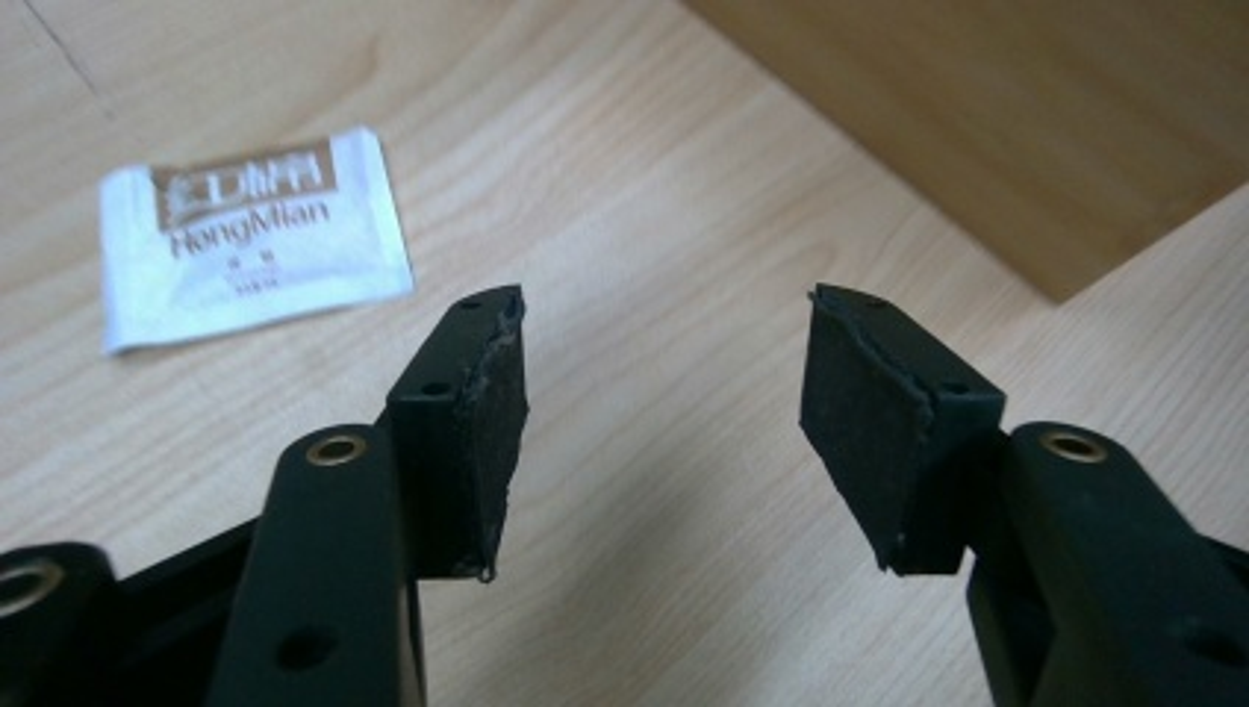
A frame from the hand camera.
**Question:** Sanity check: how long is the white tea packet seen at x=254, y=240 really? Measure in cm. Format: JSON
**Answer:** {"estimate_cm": 6.7}

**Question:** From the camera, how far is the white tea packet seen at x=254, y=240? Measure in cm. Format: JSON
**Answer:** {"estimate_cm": 15.0}

